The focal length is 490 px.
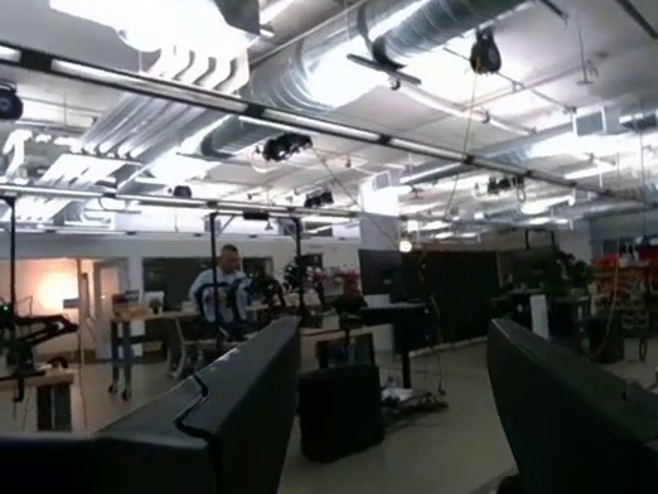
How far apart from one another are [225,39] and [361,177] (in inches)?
113.89

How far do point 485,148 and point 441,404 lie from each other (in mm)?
2780

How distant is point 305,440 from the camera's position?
3.489 meters

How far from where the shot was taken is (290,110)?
3.595 meters

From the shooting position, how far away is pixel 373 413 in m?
3.685

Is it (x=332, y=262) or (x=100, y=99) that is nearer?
(x=100, y=99)

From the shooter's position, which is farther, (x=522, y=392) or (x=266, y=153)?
(x=266, y=153)

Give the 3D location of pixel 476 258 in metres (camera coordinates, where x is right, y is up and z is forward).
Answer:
(1.706, -0.130, 5.506)

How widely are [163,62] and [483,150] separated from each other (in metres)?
3.604

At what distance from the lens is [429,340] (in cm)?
523.3

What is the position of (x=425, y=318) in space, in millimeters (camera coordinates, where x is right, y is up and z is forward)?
(1045, -767, 5168)

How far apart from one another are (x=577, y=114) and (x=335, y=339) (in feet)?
10.897

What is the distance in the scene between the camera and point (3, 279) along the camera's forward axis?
180.83 inches

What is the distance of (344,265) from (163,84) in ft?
9.480

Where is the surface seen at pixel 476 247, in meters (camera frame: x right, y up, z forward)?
(1.704, -0.009, 5.503)

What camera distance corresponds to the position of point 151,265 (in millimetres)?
5134

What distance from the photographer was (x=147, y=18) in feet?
8.316

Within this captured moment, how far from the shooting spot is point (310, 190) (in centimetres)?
550.4

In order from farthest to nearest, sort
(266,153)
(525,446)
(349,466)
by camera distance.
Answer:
(266,153) → (349,466) → (525,446)

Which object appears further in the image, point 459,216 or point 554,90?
point 459,216

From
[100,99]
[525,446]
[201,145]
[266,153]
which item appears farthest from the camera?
[266,153]

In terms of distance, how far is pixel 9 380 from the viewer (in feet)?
7.835

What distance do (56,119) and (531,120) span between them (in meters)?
4.464
